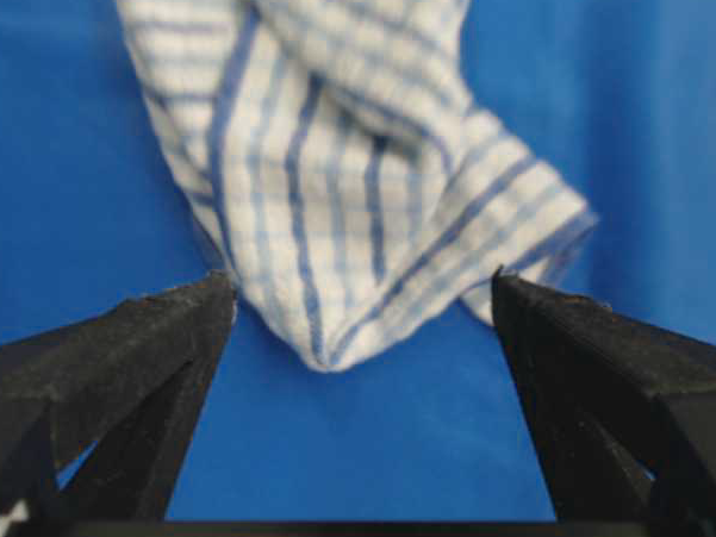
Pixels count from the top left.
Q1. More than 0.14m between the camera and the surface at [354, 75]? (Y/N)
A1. Y.

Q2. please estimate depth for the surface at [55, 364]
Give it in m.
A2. ~0.104m.

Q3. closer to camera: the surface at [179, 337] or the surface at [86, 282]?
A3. The surface at [179, 337].

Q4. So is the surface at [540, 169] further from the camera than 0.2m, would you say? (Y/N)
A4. Y.

